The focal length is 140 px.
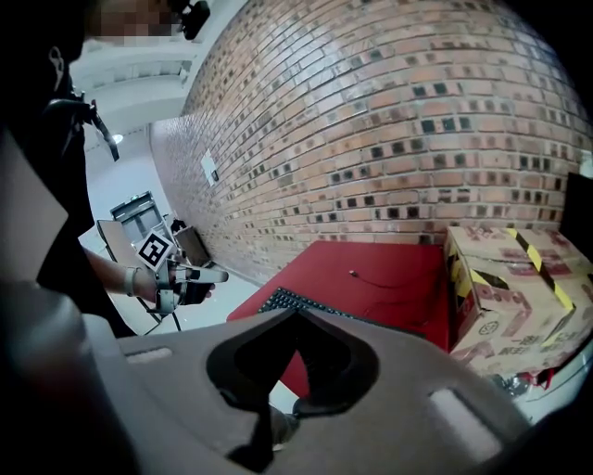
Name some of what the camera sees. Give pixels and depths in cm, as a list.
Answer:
- keyboard [295,301]: 39.4 cm

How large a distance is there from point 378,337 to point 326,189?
64.4cm

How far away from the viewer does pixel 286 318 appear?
86mm

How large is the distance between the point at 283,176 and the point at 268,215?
1.070 ft

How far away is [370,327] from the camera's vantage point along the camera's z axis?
0.221 ft

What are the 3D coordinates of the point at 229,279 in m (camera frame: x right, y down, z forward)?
(-1.161, 0.672, 2.193)

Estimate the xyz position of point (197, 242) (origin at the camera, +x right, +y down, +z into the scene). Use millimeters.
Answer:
(-2224, 56, 2734)

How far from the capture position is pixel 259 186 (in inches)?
34.48

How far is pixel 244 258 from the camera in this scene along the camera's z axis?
1666 millimetres

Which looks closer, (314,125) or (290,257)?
(314,125)

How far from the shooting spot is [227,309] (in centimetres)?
154.2

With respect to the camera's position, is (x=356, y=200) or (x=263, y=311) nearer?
(x=263, y=311)

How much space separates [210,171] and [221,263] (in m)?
1.957

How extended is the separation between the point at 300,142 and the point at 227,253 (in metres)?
1.921

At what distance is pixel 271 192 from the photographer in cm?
84.2

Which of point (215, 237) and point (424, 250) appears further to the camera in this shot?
point (215, 237)

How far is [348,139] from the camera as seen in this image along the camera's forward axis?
1.505ft

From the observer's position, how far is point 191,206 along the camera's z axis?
7.157 feet
